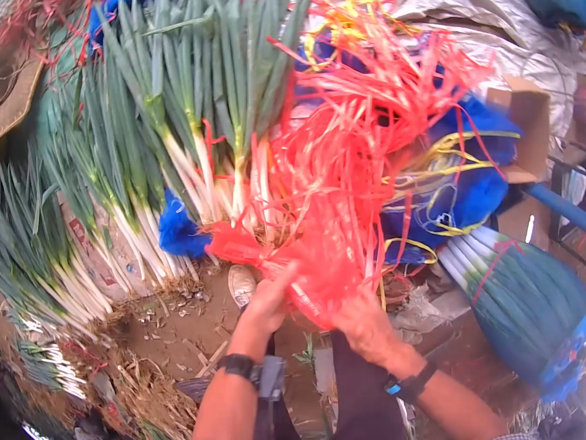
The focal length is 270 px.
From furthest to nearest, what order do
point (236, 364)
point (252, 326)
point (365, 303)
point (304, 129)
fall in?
point (304, 129) > point (365, 303) > point (252, 326) > point (236, 364)

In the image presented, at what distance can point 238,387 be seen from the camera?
0.316 meters

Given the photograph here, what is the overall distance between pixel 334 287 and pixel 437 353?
1196mm

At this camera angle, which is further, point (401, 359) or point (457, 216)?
point (457, 216)

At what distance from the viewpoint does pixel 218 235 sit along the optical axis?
1.596 ft

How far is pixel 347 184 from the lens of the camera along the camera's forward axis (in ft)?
1.890

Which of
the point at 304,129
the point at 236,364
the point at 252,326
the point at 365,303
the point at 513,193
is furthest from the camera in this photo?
the point at 513,193

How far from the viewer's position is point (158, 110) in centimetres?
55.2

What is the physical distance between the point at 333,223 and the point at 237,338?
29.0 cm

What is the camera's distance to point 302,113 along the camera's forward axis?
2.263 ft

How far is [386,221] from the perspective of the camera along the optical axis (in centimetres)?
70.4

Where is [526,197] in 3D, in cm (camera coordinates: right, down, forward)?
(89.6, -10.7, 72.6)

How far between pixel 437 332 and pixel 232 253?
1145 millimetres

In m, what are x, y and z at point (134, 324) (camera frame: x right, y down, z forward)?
(-0.782, 0.483, 1.041)

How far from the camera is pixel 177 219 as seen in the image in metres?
0.714

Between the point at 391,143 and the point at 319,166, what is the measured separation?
7.15 inches

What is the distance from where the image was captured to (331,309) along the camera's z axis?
1.613 feet

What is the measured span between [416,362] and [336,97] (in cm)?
55.0

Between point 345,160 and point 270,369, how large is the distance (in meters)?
0.439

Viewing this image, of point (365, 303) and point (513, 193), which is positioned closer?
point (365, 303)

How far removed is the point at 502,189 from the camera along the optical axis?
1.981 feet

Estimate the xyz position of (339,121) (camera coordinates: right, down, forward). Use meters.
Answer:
(0.100, -0.222, 0.556)

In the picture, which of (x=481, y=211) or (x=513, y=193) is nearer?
(x=481, y=211)
